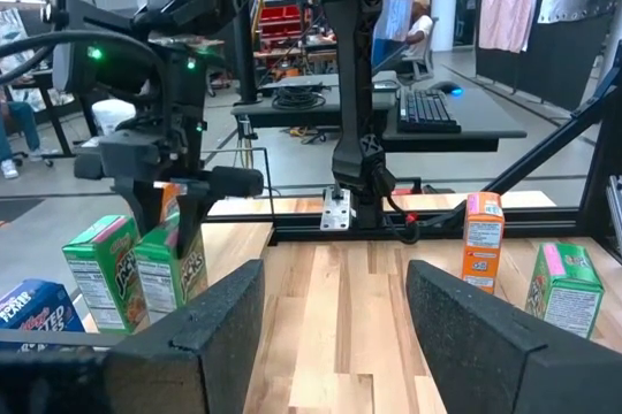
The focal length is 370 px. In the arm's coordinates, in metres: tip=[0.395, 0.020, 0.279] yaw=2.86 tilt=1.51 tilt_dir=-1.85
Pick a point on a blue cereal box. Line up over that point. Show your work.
Blue cereal box: pixel (35, 308)
Spot straight below the gripper: below the picture
Offset right in the picture ≈ -0.241 m
Offset up in the picture ≈ 0.153 m
Picture right, in the arm's axes = (cos(yaw), sin(yaw)) = (cos(2.86), sin(2.86)) = (-0.961, 0.278)
Picture up, in the arm's axes = (-sin(yaw), cos(yaw)) = (-0.278, -0.961)
Move = offset right * picture right + offset up * picture up = -0.241 * (-0.961, 0.278) + 0.153 * (-0.278, -0.961) = (0.189, -0.214) m
Target = tip + move = (0.395, 0.020) + (0.189, -0.214) = (0.584, -0.194) m
Length of the move = sqrt(0.189^2 + (-0.214)^2) = 0.286 m
Lined up before moving (within 0.02 m)? 0.286 >= 0.02, so no
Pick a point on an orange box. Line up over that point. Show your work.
Orange box: pixel (485, 216)
Spot straight below the gripper: below the picture
Offset right in the picture ≈ 0.201 m
Offset up in the picture ≈ 0.323 m
Picture right, in the arm's axes = (cos(yaw), sin(yaw)) = (cos(2.86), sin(2.86)) = (-0.961, 0.278)
Picture up, in the arm's axes = (-sin(yaw), cos(yaw)) = (-0.278, -0.961)
Move = offset right * picture right + offset up * picture up = 0.201 * (-0.961, 0.278) + 0.323 * (-0.278, -0.961) = (-0.283, -0.255) m
Target = tip + move = (0.395, 0.020) + (-0.283, -0.255) = (0.112, -0.235) m
Length of the move = sqrt((-0.283)^2 + (-0.255)^2) = 0.381 m
Lined up before moving (within 0.02 m)? 0.381 >= 0.02, so no
